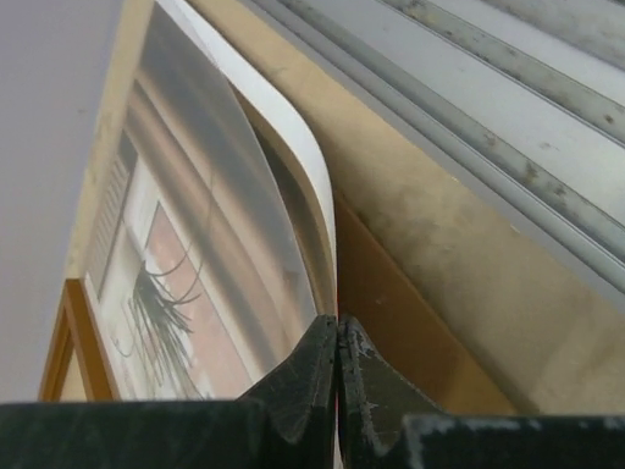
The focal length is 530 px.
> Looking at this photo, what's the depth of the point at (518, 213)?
177 millimeters
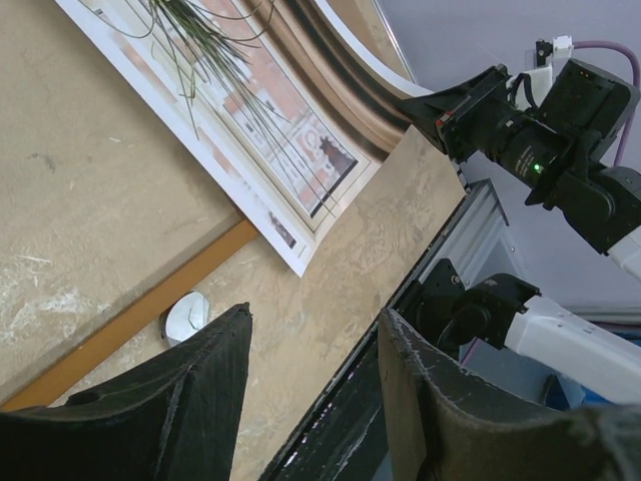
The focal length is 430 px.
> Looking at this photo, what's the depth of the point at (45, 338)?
322 millimeters
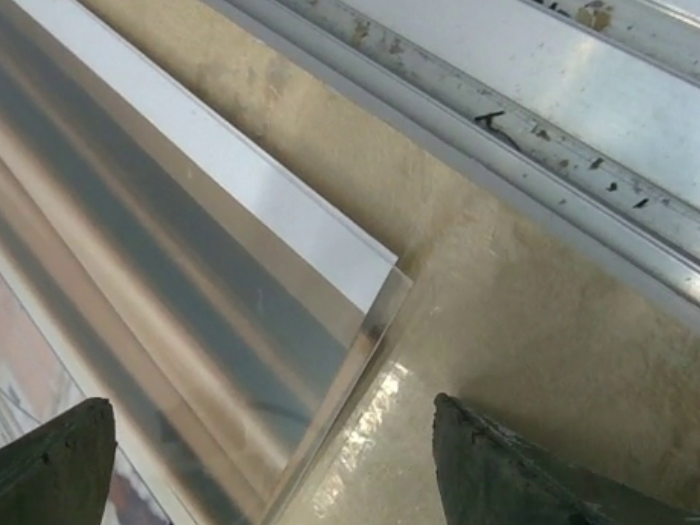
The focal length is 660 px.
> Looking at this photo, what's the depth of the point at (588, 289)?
133 millimeters
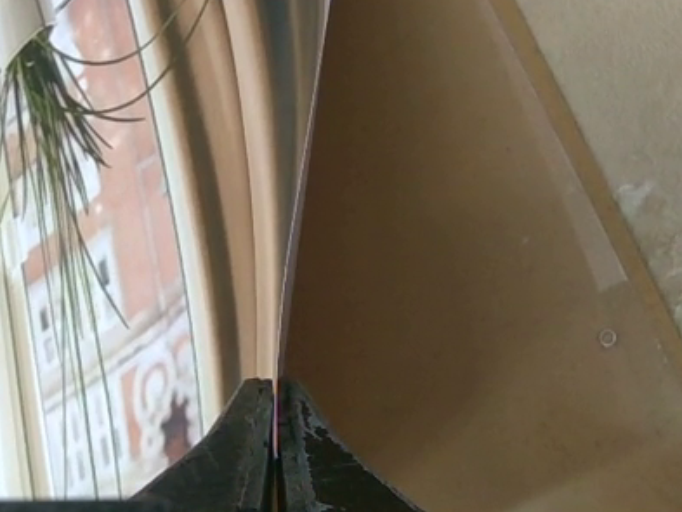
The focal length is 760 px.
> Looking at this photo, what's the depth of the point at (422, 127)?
231 millimeters
